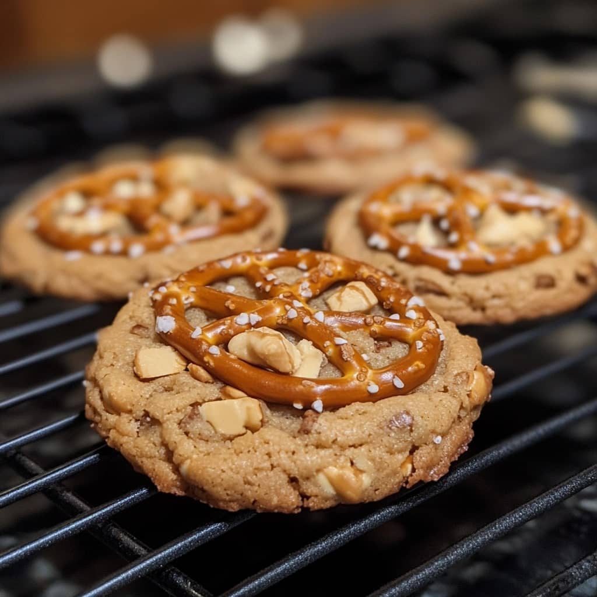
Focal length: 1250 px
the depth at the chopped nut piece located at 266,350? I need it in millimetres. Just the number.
235
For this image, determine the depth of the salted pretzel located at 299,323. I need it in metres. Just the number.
0.246
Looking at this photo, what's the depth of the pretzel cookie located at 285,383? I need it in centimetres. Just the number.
23.4
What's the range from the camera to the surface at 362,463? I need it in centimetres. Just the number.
23.1
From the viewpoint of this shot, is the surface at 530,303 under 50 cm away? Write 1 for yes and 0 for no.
1
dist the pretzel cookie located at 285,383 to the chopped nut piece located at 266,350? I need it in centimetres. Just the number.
0.7
